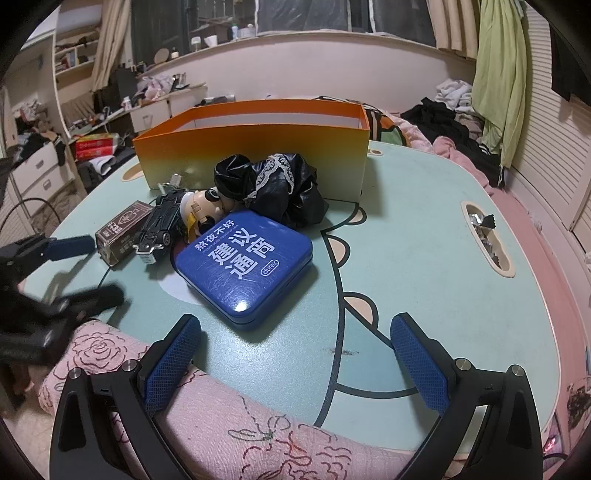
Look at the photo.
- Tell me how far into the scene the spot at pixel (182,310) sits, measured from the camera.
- 12.1 cm
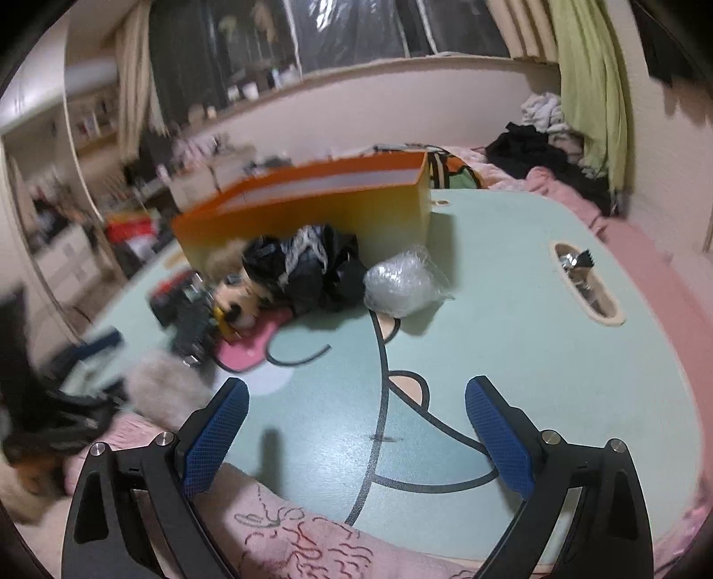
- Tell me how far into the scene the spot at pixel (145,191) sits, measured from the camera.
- 136.9 cm
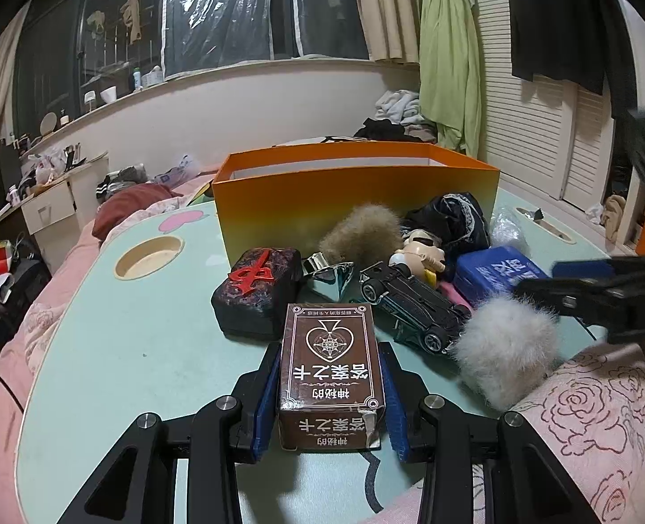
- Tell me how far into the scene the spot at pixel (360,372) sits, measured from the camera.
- 9.7 cm
